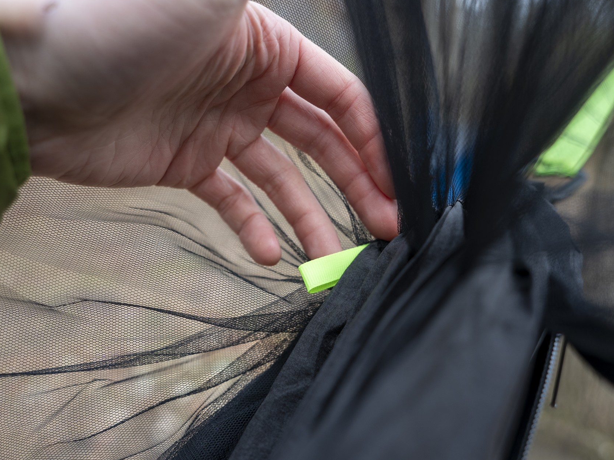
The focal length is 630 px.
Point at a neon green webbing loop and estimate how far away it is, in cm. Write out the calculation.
Location: (327, 269)
Opposite edges: (304, 283), (368, 245)
Size in the image = sqrt((368 - 304)^2 + (283 - 245)^2) = 74 px
Real size: about 3.0 cm
Distance = focal length * real size / size in the image = 630 * 3.0 / 74 = 25.5 cm
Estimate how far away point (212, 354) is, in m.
0.275
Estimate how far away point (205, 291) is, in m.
0.290
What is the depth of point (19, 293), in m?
0.271
